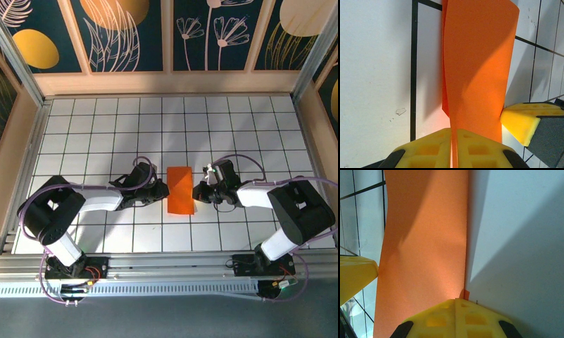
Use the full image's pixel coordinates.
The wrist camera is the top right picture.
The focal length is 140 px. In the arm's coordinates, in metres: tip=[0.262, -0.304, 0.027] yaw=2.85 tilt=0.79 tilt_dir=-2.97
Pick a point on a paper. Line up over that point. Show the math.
Paper: at (480, 63)
Spot straight below the gripper: (438, 126)
Error right in the image ≈ 0.046 m
Error up in the image ≈ 0.049 m
Image right, in the arm's axes = (cos(yaw), sin(yaw)) = (cos(2.85), sin(2.85)) = (-0.958, 0.287)
Image up, in the arm's axes = (-sin(yaw), cos(yaw)) = (-0.287, -0.958)
Move = error right × image right + error up × image up = 0.046 × (-0.958, 0.287) + 0.049 × (-0.287, -0.958) = (-0.058, -0.034) m
New position = tip + move = (0.262, -0.304) + (-0.058, -0.034) = (0.204, -0.338) m
Length of the move = √((-0.058)² + (-0.034)²) = 0.067 m
Lined up before moving (within 0.02 m)? 0.067 ≥ 0.02, so no
